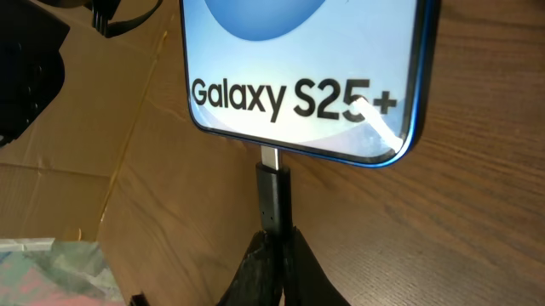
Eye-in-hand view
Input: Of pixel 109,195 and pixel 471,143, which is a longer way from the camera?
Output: pixel 109,195
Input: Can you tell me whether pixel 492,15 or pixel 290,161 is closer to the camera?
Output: pixel 492,15
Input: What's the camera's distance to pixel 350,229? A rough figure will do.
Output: 32 centimetres
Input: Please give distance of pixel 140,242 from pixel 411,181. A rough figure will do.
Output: 61 centimetres
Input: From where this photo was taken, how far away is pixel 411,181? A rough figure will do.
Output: 28 centimetres
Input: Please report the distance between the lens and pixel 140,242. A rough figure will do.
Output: 65 centimetres
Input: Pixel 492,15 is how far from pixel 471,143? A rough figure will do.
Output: 13 centimetres
